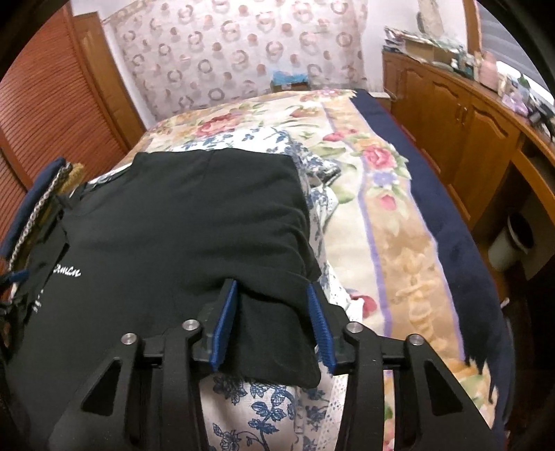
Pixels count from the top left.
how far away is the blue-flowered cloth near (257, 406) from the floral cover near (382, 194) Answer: 53.1 cm.
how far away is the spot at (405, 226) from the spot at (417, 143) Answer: 127.9 cm.
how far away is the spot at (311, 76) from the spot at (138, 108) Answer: 178.1 cm.
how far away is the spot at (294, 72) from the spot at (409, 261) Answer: 181.3 cm.
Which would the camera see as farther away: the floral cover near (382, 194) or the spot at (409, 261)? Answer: The floral cover near (382, 194).
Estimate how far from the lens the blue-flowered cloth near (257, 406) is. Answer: 8.2 cm.
